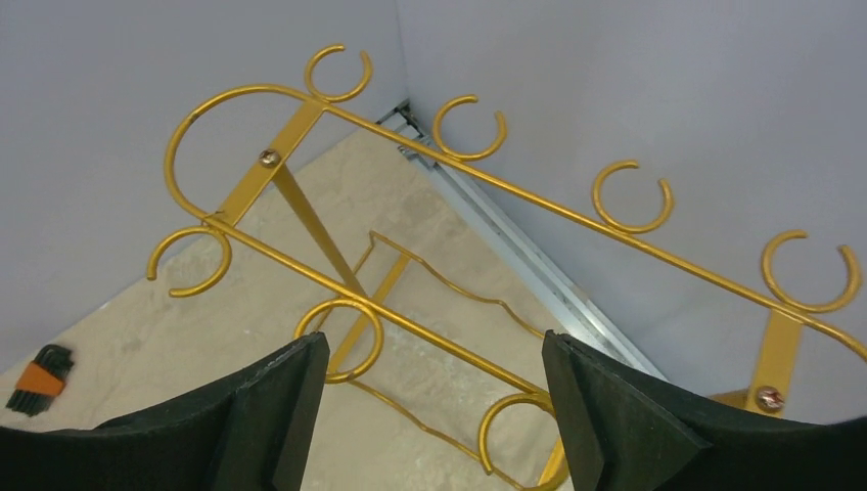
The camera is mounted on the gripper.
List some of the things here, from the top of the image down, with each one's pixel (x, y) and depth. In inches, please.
black and orange object: [43, 380], 19.5 in
gold metal rack: [767, 393], 6.4 in

